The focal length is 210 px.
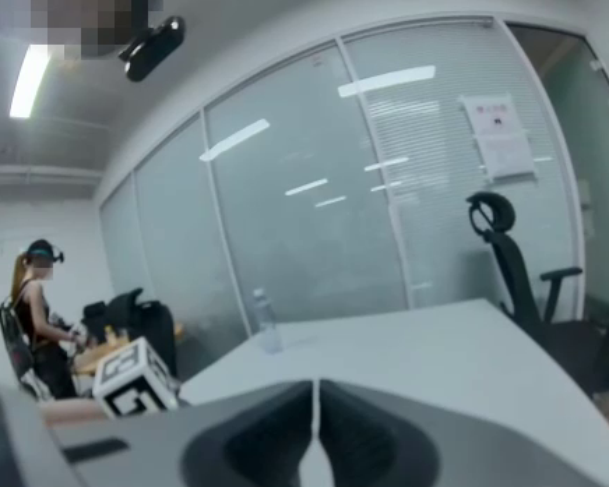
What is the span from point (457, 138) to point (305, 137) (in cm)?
82.8

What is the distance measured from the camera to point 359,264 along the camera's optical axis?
1110 millimetres

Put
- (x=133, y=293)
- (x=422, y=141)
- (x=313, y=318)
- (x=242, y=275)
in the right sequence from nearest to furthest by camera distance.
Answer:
(x=133, y=293)
(x=422, y=141)
(x=313, y=318)
(x=242, y=275)

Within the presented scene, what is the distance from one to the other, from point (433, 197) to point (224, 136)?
140.2 cm

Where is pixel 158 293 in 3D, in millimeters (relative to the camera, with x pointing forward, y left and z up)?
(1787, 1433, -443)

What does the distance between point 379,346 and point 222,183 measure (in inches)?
54.89

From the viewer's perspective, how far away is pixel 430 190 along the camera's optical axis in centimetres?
96.6

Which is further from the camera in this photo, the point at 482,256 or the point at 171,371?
the point at 482,256

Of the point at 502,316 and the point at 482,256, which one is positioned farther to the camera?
the point at 482,256

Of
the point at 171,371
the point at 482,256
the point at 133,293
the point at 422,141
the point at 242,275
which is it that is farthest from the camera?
the point at 242,275

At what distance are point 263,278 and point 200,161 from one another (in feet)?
3.36

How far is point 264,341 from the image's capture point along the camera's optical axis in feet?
2.24

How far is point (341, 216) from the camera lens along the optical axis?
1.14m

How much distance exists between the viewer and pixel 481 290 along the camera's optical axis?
2.852 feet

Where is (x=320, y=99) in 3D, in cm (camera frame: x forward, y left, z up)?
(116.1, -8.6, 86.2)

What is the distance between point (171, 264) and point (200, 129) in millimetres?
1140

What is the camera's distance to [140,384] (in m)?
0.15

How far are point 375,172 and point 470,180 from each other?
0.49 m

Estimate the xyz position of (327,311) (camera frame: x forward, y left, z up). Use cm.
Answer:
(118.6, -13.6, -40.3)

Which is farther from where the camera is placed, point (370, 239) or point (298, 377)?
point (370, 239)

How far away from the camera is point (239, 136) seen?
4.495ft

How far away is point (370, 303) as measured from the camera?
1.09 meters

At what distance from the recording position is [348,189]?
44.18 inches
